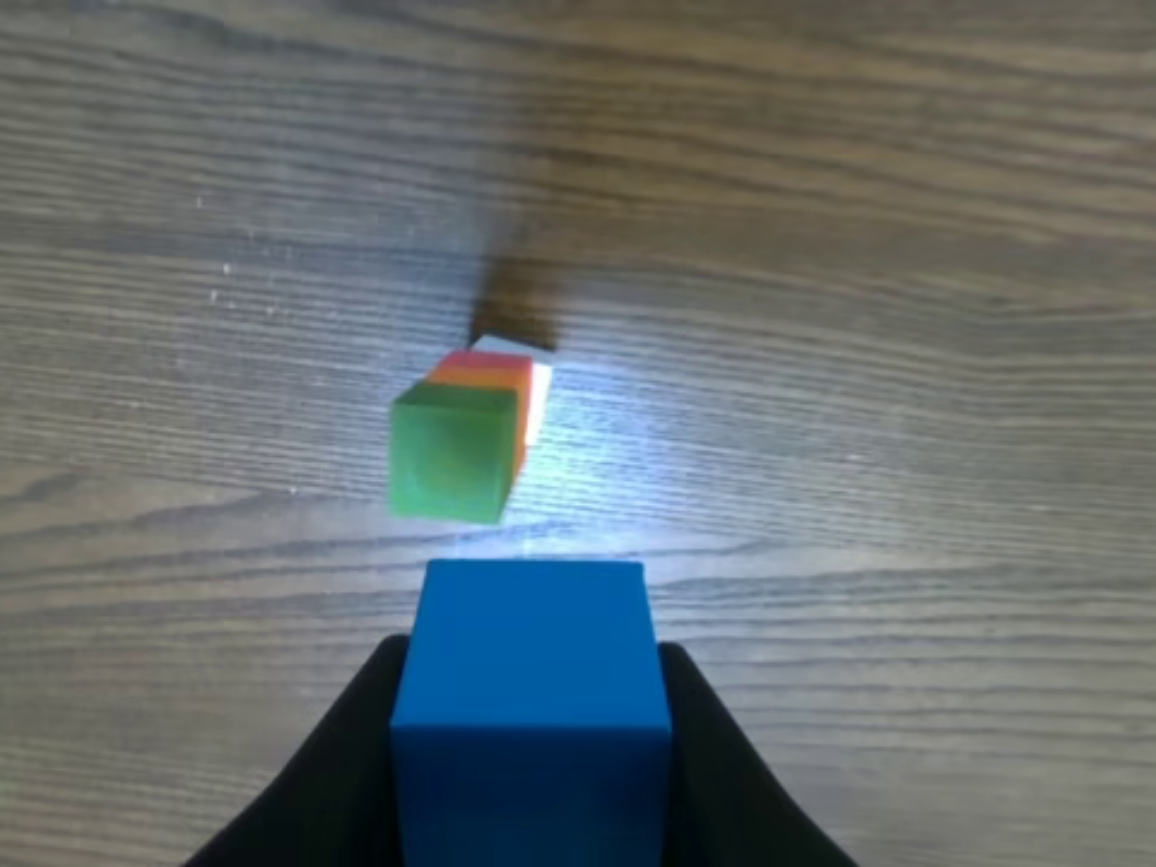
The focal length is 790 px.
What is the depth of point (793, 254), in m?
0.254
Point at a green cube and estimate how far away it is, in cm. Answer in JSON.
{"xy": [453, 420], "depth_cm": 17.7}
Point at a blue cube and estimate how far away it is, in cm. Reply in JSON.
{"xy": [528, 711], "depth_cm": 7.2}
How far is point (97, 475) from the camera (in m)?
0.295
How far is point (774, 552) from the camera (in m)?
0.280
